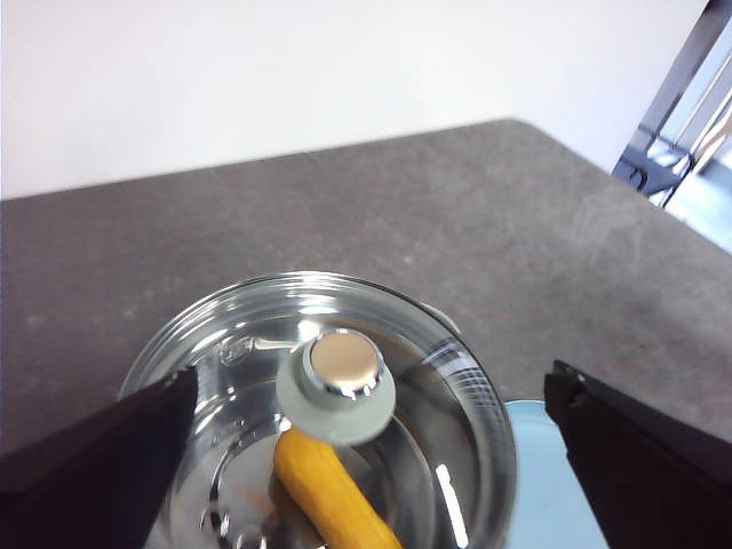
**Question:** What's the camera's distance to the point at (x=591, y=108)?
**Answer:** About 50.1 in

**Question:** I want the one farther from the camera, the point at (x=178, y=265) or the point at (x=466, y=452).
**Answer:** The point at (x=178, y=265)

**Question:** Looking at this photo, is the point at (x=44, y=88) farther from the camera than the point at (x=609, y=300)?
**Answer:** Nope

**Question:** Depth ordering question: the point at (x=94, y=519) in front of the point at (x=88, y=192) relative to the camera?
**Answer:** Yep

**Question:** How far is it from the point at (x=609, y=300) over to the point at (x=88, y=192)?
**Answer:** About 26.8 in

